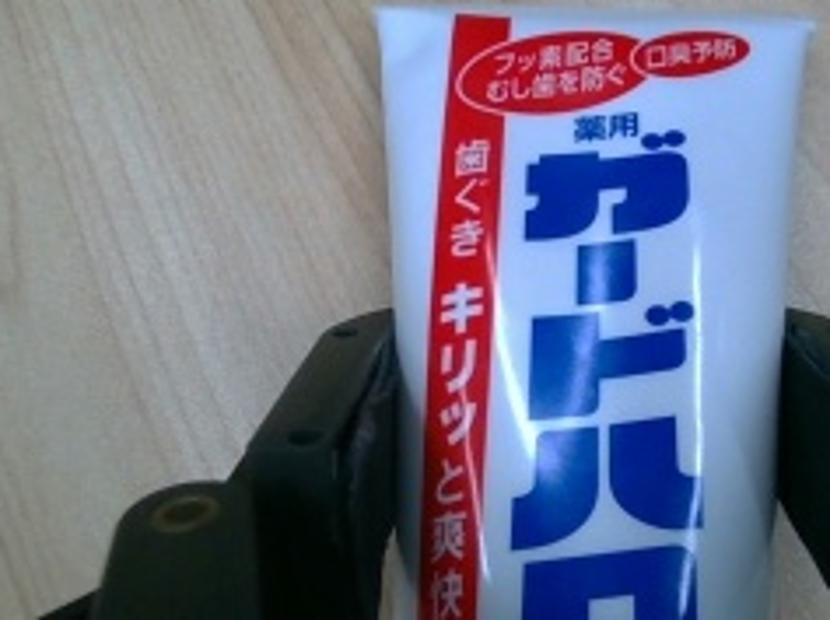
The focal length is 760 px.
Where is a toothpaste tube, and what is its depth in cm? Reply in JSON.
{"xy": [590, 127], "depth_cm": 8.3}
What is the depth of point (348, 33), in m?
0.118
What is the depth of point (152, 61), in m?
0.117
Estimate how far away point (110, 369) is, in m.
0.110
